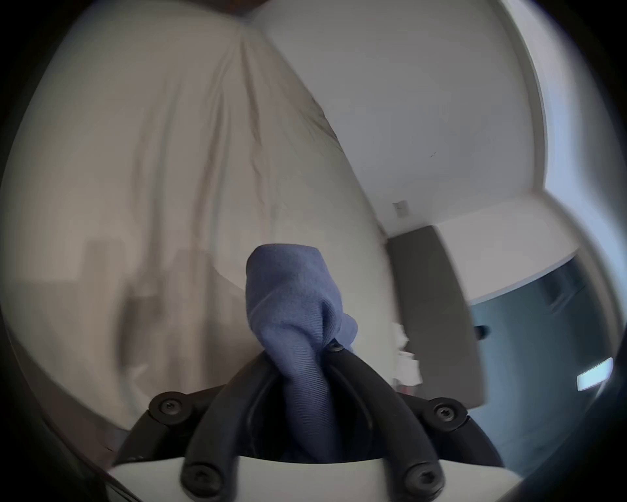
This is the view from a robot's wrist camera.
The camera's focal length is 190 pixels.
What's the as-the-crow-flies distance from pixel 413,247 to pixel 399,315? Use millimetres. 641 mm.
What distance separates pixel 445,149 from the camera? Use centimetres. 106.1 cm.
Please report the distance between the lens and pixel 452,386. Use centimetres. 64.2 cm.
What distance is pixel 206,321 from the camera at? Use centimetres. 17.1 cm.
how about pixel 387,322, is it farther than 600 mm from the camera Yes.
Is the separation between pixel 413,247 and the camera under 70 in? Yes.
